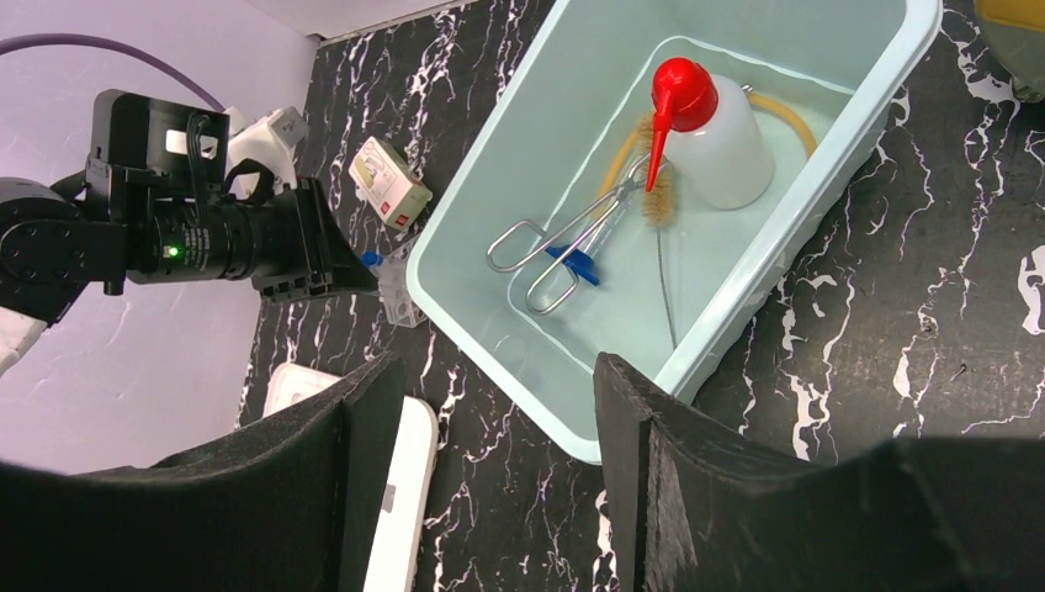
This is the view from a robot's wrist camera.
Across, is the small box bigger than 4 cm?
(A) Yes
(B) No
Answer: A
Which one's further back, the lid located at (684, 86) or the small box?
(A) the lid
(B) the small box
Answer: B
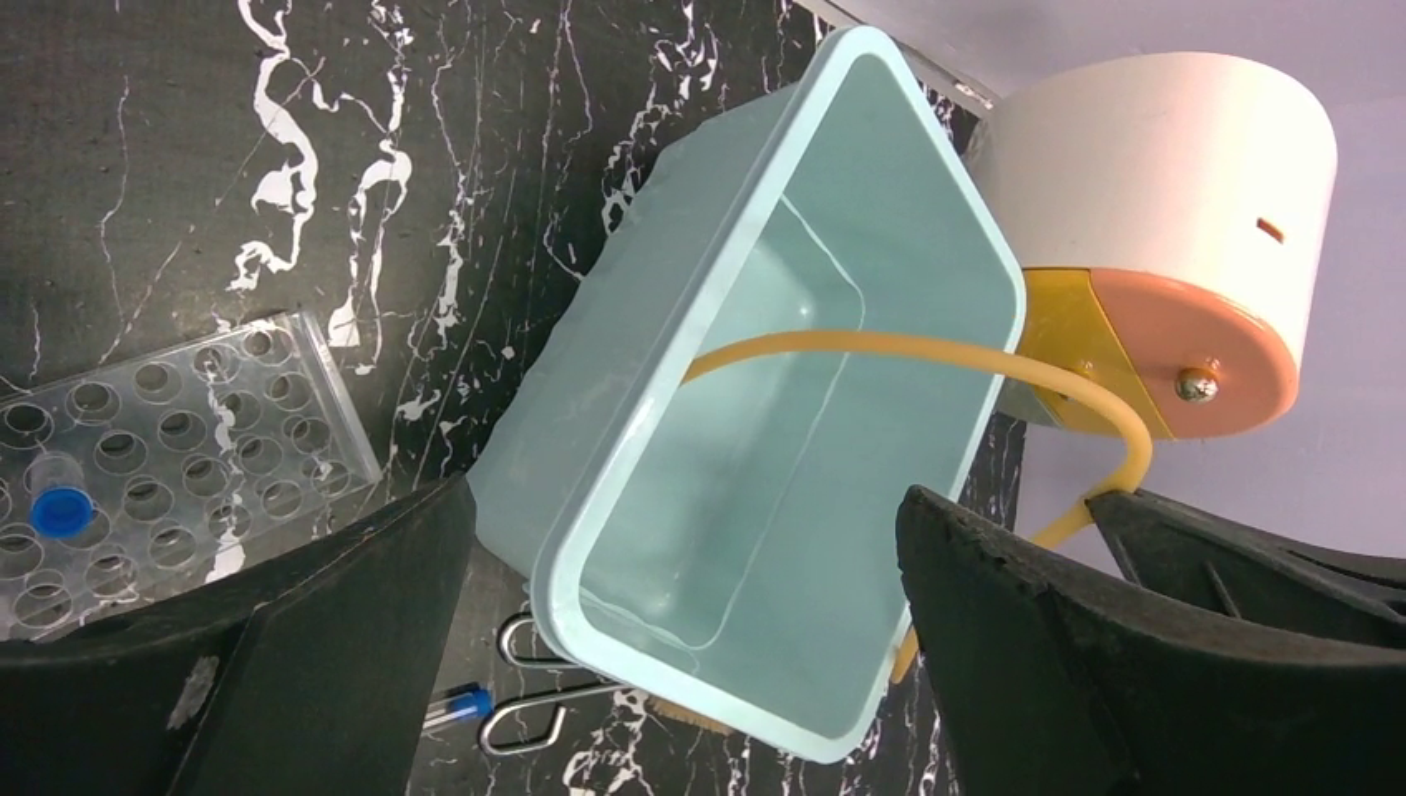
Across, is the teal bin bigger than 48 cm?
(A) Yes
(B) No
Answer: B
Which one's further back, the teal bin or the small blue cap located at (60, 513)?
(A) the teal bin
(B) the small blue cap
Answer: A
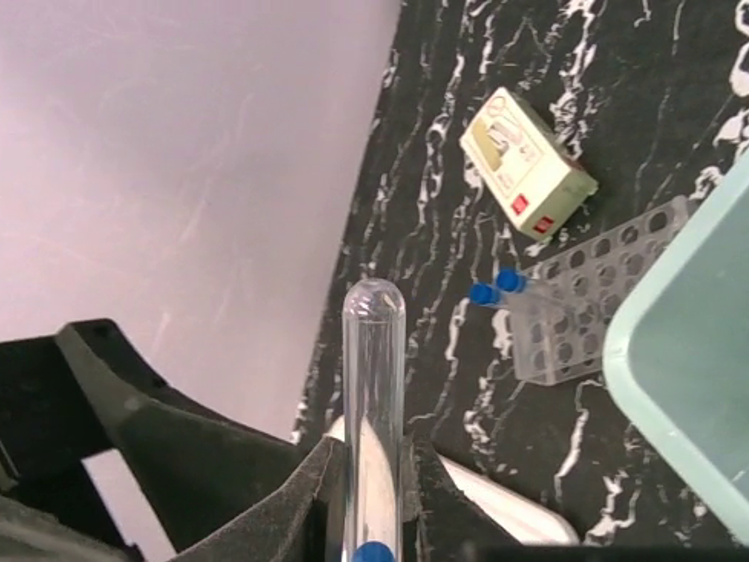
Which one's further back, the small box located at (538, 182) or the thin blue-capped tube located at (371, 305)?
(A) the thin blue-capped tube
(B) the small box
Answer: B
